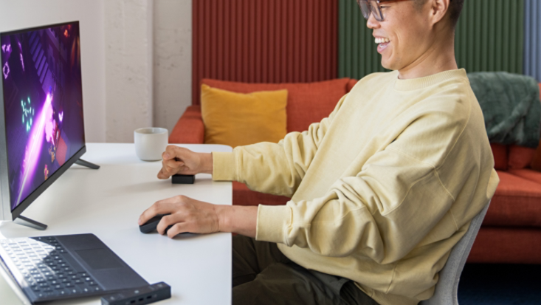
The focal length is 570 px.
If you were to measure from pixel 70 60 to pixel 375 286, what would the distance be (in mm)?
969

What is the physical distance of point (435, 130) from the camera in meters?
1.11

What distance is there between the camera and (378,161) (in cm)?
113

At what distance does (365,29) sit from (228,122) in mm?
1141

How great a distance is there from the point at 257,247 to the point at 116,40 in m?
2.07

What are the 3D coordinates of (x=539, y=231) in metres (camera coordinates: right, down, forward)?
(1.16, 0.34, 2.48)

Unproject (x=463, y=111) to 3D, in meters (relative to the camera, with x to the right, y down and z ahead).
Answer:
(0.38, -0.08, 1.13)

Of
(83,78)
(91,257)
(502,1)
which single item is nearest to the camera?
(91,257)

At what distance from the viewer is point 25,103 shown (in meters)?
1.10

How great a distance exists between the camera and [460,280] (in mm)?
2632

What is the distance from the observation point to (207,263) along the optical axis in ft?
3.21

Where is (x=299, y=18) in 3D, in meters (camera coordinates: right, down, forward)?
(0.18, -0.84, 3.55)

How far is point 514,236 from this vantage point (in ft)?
8.12

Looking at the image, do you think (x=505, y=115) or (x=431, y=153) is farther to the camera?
(x=505, y=115)

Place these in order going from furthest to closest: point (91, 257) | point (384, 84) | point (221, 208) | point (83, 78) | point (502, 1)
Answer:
point (502, 1) > point (83, 78) > point (384, 84) > point (221, 208) > point (91, 257)

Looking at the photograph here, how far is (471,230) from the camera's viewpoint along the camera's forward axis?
114cm

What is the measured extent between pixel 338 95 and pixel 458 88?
201 centimetres

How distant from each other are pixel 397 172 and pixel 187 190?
1.82 feet

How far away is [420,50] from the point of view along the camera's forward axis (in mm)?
1317

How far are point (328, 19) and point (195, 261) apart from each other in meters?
2.82

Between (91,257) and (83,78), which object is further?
(83,78)

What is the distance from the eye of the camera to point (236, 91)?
10.5 ft

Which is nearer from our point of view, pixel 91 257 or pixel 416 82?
pixel 91 257
